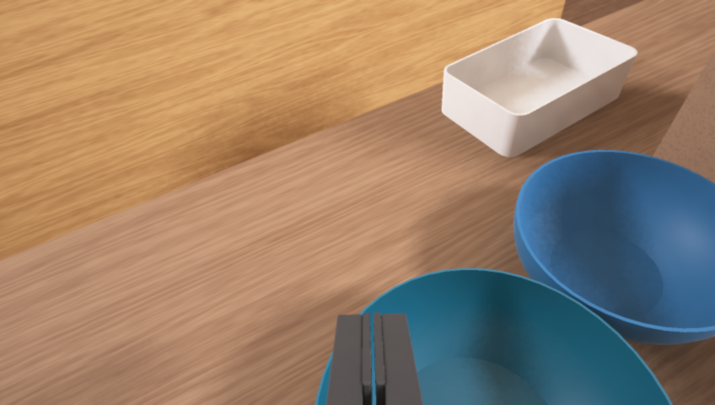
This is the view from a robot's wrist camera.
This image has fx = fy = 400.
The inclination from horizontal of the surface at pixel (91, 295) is 0 deg.
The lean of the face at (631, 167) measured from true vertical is 6 deg.
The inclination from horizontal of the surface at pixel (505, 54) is 90 deg.
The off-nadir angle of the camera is 42 deg.
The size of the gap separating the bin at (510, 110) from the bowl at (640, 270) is 53 mm.
